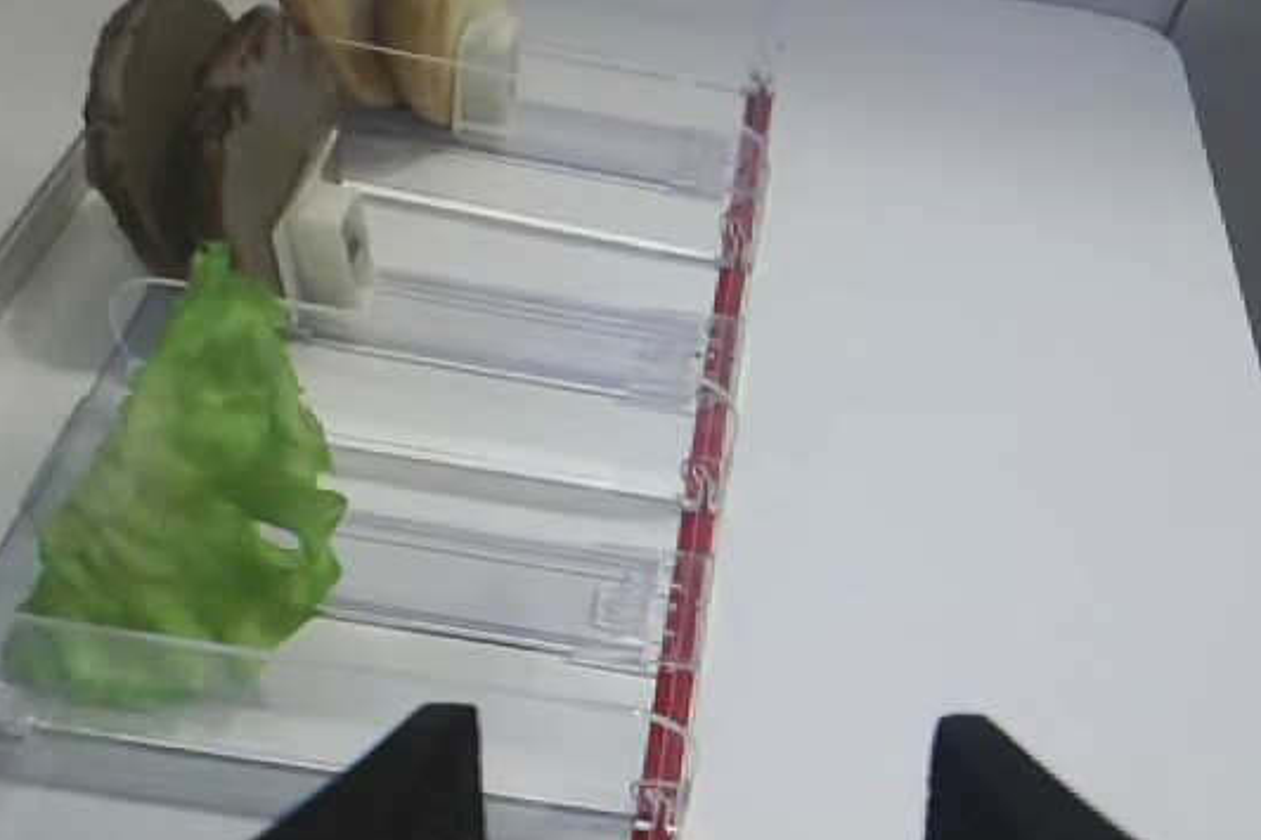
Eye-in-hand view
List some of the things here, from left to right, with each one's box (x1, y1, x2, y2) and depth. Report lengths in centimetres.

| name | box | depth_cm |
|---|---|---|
| green lettuce leaf | [7, 246, 345, 707] | 27.3 |
| bread slice | [185, 7, 341, 293] | 32.9 |

